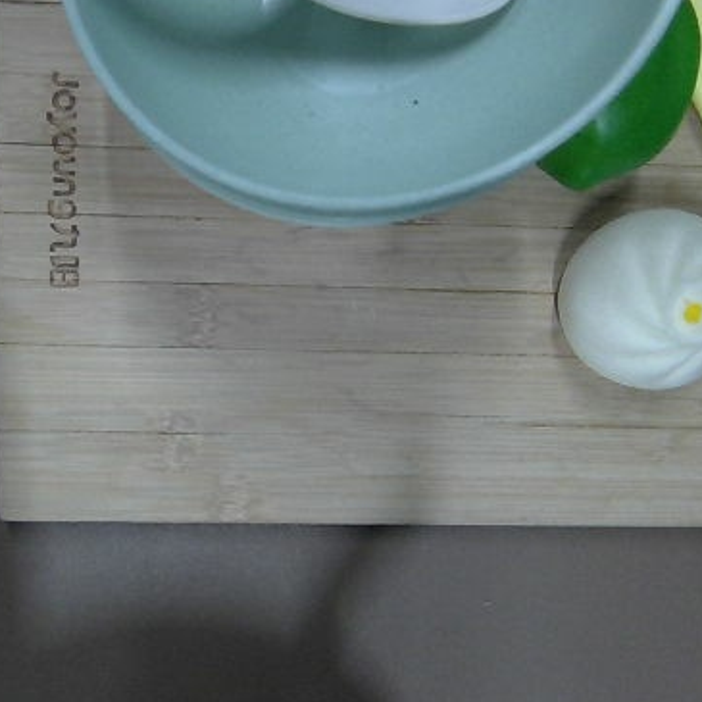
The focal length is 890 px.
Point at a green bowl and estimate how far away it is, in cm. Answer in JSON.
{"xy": [306, 112], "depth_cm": 23.7}
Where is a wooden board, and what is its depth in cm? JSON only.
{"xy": [239, 366], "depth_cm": 30.8}
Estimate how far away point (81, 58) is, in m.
0.291
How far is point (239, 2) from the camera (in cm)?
23.9
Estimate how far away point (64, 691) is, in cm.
33.7
